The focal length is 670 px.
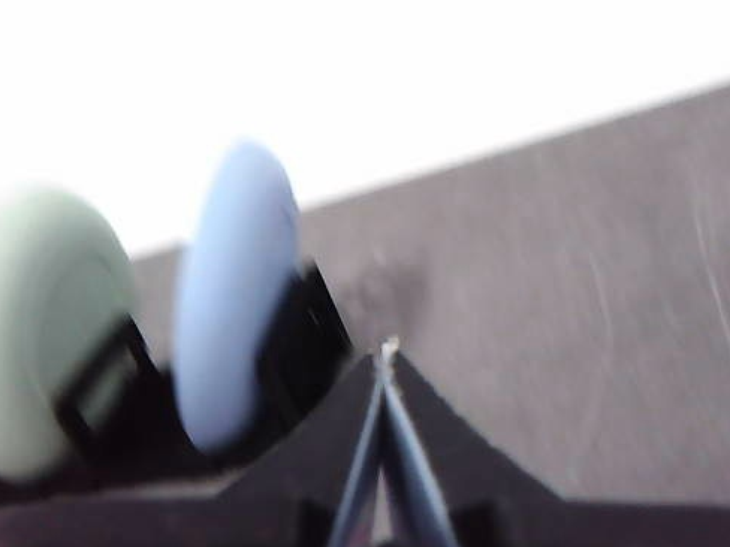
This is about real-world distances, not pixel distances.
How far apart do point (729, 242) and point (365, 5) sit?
17.18 inches

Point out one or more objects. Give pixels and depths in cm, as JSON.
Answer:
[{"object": "blue plate", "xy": [235, 293], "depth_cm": 37.4}]

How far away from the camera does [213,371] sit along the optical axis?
1.218ft

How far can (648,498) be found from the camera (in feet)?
1.065

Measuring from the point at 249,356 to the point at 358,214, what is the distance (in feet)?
1.211

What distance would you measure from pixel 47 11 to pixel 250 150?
497mm

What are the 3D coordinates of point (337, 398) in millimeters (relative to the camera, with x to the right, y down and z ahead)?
(-4, 20, 109)

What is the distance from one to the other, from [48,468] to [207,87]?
0.456 m

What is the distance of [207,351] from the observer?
36.2 cm

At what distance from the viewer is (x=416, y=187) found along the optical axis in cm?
75.7

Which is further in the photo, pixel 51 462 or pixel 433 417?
pixel 51 462

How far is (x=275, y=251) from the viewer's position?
428mm

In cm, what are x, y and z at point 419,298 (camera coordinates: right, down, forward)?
(4.5, 2.0, 55.3)

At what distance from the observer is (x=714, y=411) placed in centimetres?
35.2

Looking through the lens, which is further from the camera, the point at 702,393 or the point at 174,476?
the point at 174,476

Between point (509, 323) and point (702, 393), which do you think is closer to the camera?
point (702, 393)

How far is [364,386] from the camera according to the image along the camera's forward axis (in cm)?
11.4

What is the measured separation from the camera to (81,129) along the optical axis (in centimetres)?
81.8
